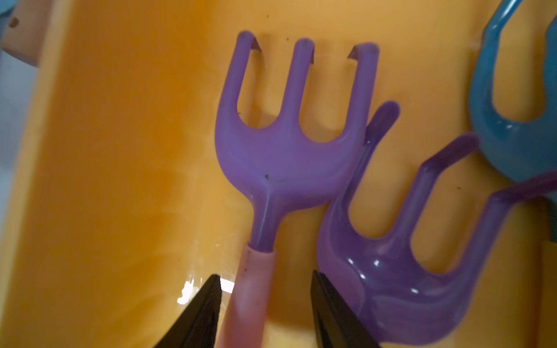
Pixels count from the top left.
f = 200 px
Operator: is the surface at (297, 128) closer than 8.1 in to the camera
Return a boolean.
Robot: True
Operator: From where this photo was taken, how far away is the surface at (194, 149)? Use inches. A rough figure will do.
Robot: Maybe 5 in.
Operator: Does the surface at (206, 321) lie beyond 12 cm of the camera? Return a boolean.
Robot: False
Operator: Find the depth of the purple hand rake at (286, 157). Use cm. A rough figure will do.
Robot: Roughly 9 cm.
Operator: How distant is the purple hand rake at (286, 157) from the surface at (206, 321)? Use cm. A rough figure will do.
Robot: Around 7 cm, point to point.
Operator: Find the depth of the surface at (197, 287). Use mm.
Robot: Looks like 120 mm.
